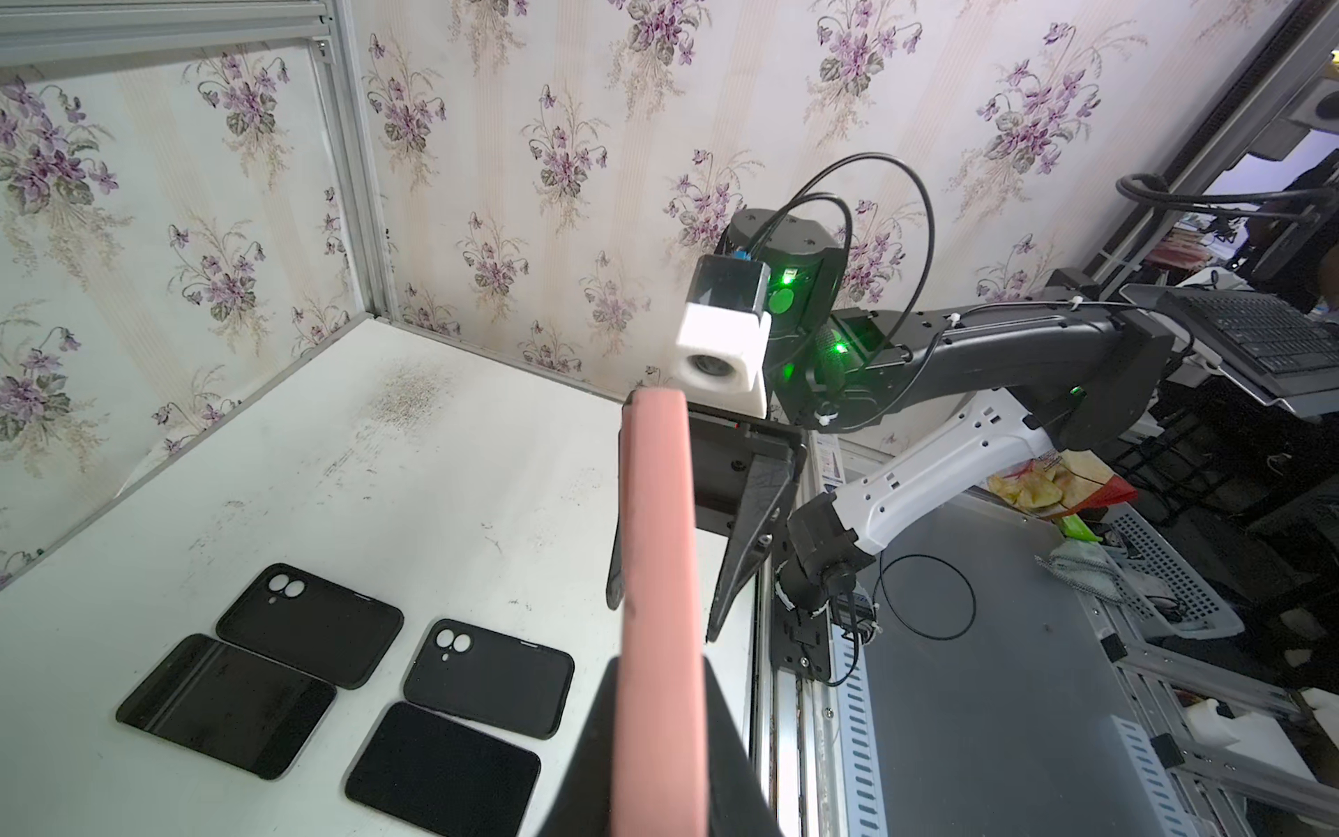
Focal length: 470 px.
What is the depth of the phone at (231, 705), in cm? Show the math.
Real span ~ 14.6 cm
Opposite edges: (150, 673), (309, 736)
Span in the image = sqrt((309 - 150)**2 + (736 - 673)**2) = 171 px
Depth = focal length * real span / span in the image = 470 * 14.6 / 171 = 40.1 cm
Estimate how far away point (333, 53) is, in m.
0.615
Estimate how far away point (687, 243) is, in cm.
71.0
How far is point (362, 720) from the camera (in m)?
0.421
